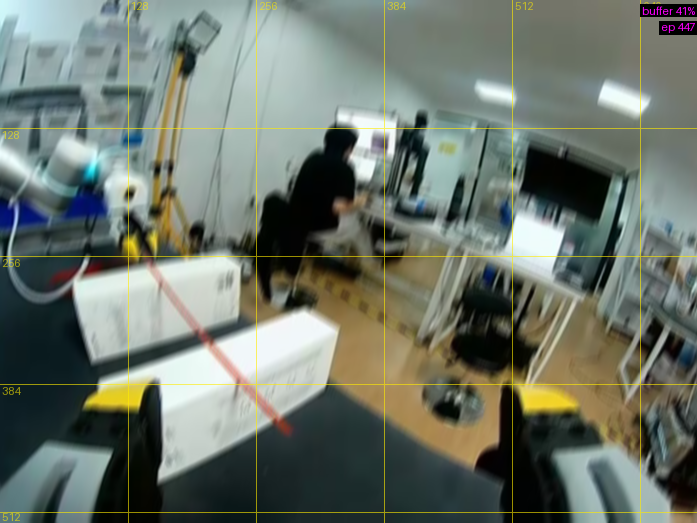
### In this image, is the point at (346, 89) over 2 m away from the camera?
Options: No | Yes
Yes

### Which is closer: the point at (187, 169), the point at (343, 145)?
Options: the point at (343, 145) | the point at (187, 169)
the point at (343, 145)

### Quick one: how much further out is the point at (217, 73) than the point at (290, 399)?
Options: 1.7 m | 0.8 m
1.7 m

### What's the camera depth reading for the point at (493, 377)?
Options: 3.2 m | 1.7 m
1.7 m

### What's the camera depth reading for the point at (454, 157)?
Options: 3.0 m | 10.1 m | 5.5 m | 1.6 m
5.5 m

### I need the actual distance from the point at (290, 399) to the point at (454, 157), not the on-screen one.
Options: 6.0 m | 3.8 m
6.0 m

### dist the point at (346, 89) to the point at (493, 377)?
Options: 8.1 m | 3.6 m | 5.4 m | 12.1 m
3.6 m

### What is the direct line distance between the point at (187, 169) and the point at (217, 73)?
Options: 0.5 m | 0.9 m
0.9 m

